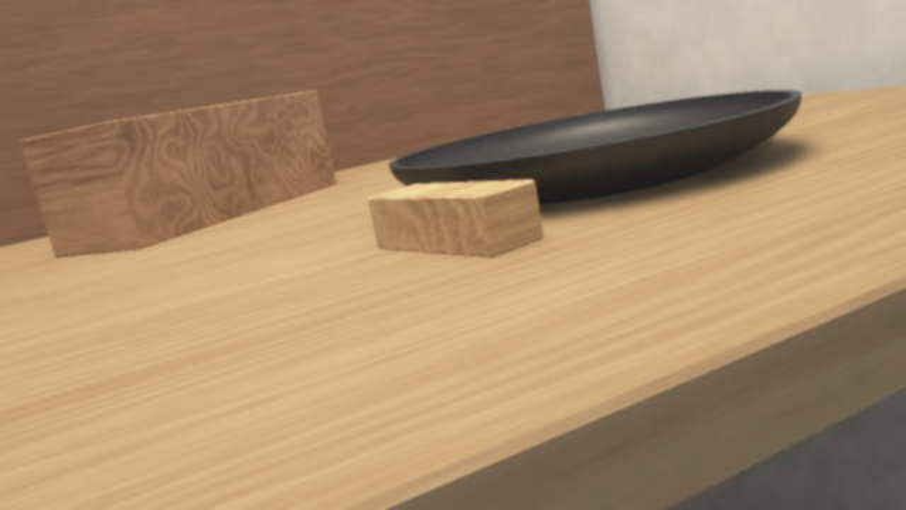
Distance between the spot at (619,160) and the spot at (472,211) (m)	0.083 m
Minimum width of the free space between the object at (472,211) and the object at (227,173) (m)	0.236 m
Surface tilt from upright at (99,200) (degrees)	0 degrees
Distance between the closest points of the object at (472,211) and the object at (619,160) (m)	0.014 m
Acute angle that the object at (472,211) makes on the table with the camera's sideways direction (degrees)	50 degrees
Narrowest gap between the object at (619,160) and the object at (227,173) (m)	0.170 m
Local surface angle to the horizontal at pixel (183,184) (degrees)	90 degrees
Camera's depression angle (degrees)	12 degrees
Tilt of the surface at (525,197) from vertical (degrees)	0 degrees
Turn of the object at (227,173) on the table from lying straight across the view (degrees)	63 degrees
